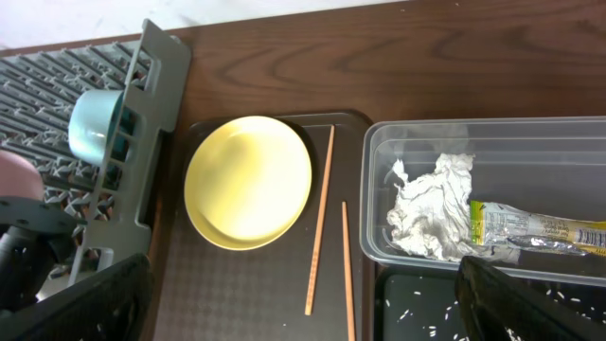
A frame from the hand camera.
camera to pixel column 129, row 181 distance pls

Approximately 42 cm.

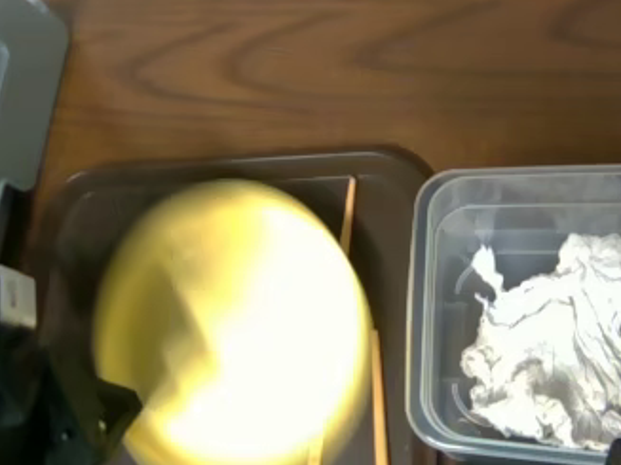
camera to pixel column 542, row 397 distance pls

Approximately 32 cm.

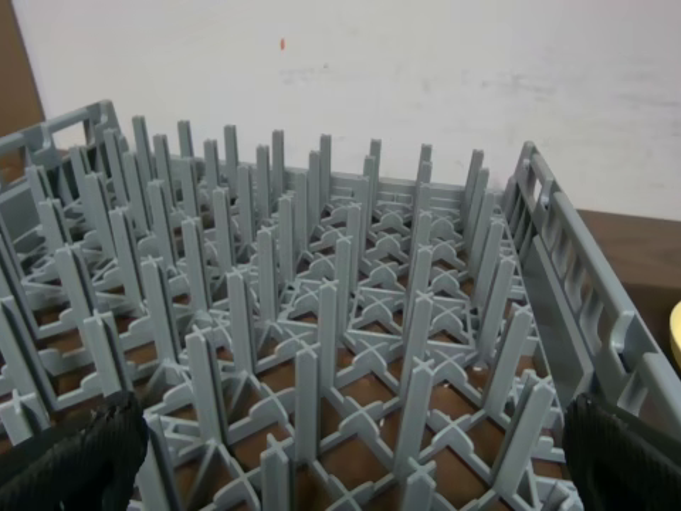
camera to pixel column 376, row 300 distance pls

Approximately 38 cm.

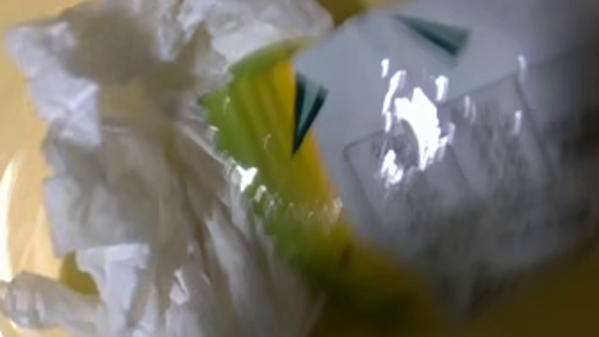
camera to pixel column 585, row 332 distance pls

Approximately 10 cm.

